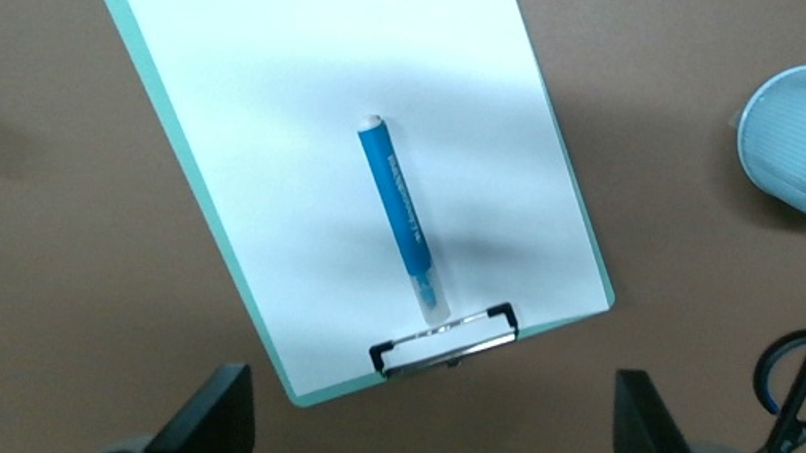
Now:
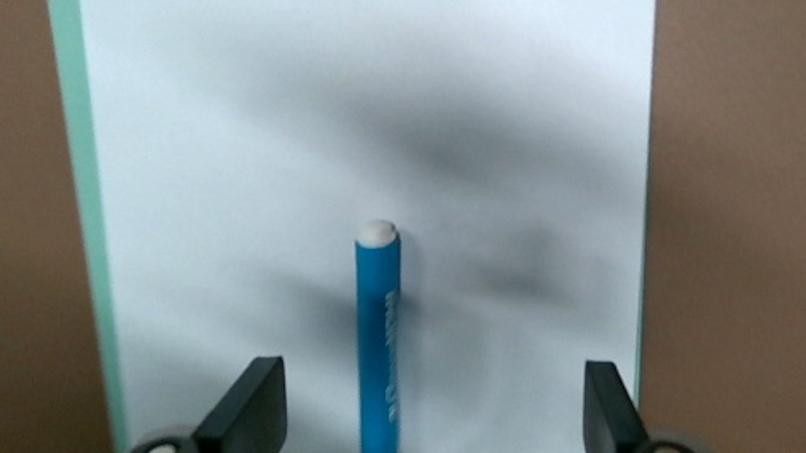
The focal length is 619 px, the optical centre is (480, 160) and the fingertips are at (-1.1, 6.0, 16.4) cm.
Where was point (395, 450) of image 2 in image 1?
[429, 262]
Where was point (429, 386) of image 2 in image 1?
[440, 220]
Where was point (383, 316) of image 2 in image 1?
[390, 171]
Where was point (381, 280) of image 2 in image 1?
[380, 149]
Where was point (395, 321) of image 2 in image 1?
[400, 175]
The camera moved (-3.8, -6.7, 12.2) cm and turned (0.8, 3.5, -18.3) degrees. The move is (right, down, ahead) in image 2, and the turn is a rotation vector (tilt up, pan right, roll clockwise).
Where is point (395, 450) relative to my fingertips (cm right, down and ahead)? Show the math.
In image 1: (429, 262)
Lens distortion: small
With the camera's turn undone = (429, 262) rotated by (-0.8, -3.5, 18.3) degrees = (360, 244)
Shift in y = 244 - 450 = -206 px
Pixels from centre = 244 - 160 = 84 px
Depth = (focal length * move down - pixels from centre * move ahead) / shift = (619 * (-6.7) - 84 * 12.2) / (-206) = (-4147.3 - 1024.8) / (-206) = -5172.1 / (-206) = 25.1 cm
Right of the camera = (x - centre x) * depth / focal length = (395 - 480) * 25.1 / 619 = -3.4 cm
Down from the camera = (y - centre y) * depth / focal length = (450 - 160) * 25.1 / 619 = 11.8 cm
From the fingertips = (right, down, depth) - fingertips = (-3.4, 11.8, 25.1) - (-1.1, 6.0, 16.4) = (-2.3, 5.8, 8.7) cm
Between the fingers? no
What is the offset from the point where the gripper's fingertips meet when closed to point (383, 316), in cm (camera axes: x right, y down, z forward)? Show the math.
In image 1: (390, 171)
Lens distortion: small
With the camera's turn undone = (390, 171) rotated by (-0.8, -3.5, 18.3) degrees = (351, 145)
Shift in y = 145 - 316 = -171 px
Pixels from centre = 145 - 160 = -15 px
Depth = (focal length * move down - pixels from centre * move ahead) / shift = (619 * (-6.7) - (-15) * 12.2) / (-171) = (-4147.3 - (-183)) / (-171) = -3964.3 / (-171) = 23.2 cm
Right of the camera = (x - centre x) * depth / focal length = (383 - 480) * 23.2 / 619 = -3.6 cm
Down from the camera = (y - centre y) * depth / focal length = (316 - 160) * 23.2 / 619 = 5.8 cm
From the fingertips = (right, down, depth) - fingertips = (-3.6, 5.8, 23.2) - (-1.1, 6.0, 16.4) = (-2.5, -0.2, 6.8) cm
Between the fingers? no
